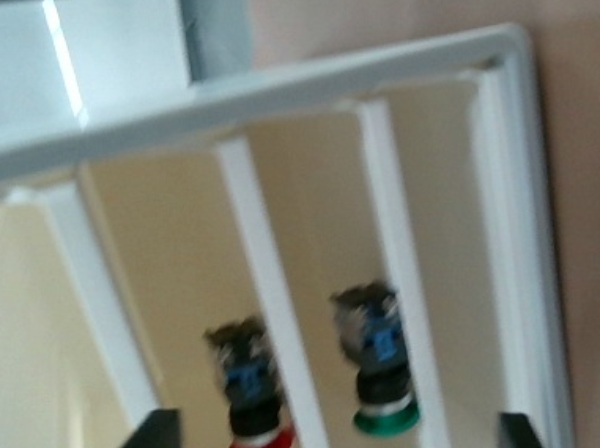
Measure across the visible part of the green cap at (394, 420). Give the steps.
Real span ≈ 3.4 cm
Endpoints: (358, 428), (418, 415)
Span in pixels = √((418 - 358)² + (428 - 415)²) = 61 px
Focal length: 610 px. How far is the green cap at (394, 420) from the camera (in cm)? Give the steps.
Distance from the camera = focal length · real span / span in pixels = 610 · 3.4 / 61 = 34.0 cm
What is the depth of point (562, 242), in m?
0.331
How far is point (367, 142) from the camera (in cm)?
27.9
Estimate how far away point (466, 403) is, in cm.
41.9
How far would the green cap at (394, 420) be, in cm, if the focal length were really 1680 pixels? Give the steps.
Distance from the camera = focal length · real span / span in pixels = 1680 · 3.4 / 61 = 93.6 cm
